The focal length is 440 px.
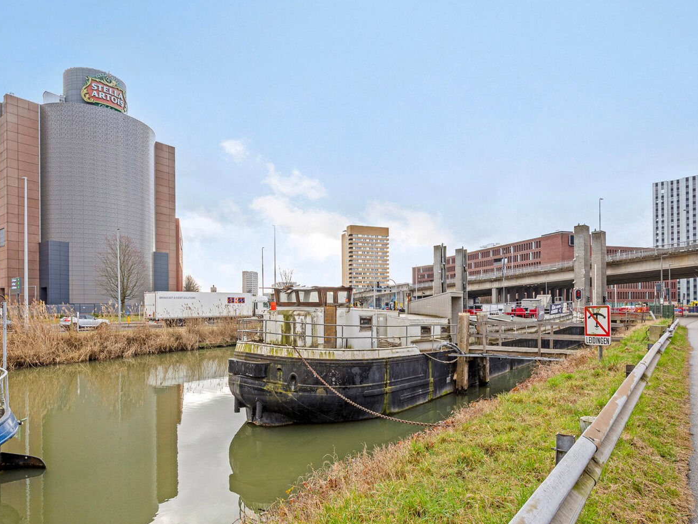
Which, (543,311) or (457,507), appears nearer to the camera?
(457,507)

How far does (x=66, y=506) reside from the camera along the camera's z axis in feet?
26.4

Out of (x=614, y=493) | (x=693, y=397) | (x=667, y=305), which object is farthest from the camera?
(x=667, y=305)

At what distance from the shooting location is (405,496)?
168 inches

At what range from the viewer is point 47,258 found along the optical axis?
5555 cm

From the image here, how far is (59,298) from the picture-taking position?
2196 inches

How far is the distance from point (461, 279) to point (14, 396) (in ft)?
65.4

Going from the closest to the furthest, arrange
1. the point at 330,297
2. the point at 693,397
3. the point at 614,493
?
the point at 614,493 → the point at 693,397 → the point at 330,297

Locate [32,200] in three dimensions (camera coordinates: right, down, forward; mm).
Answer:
(-41451, -8014, 57410)

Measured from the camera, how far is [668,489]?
3696 mm

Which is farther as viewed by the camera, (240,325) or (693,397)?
(240,325)

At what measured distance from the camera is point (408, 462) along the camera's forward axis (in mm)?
5682

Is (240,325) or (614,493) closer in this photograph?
(614,493)

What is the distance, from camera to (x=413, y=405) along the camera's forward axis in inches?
557

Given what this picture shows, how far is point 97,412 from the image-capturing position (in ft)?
47.3

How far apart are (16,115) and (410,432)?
6648 centimetres

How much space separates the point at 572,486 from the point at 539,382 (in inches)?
322

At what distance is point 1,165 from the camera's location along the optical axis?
56.9 meters

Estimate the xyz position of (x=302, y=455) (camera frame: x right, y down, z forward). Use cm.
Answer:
(-110, 458, 1043)

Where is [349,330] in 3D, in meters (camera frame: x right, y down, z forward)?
(0.01, 2.14, 13.79)

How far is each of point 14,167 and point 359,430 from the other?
6292 cm

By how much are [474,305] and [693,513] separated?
4807 cm

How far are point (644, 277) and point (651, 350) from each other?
6503cm
